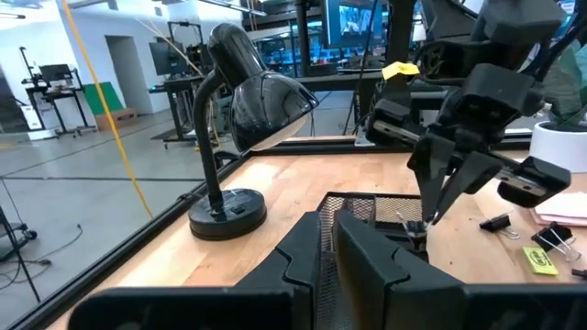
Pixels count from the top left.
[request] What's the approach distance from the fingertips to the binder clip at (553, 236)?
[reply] 0.199 m
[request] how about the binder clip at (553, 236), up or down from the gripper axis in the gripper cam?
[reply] down
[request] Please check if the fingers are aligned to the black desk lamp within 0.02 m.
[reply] no
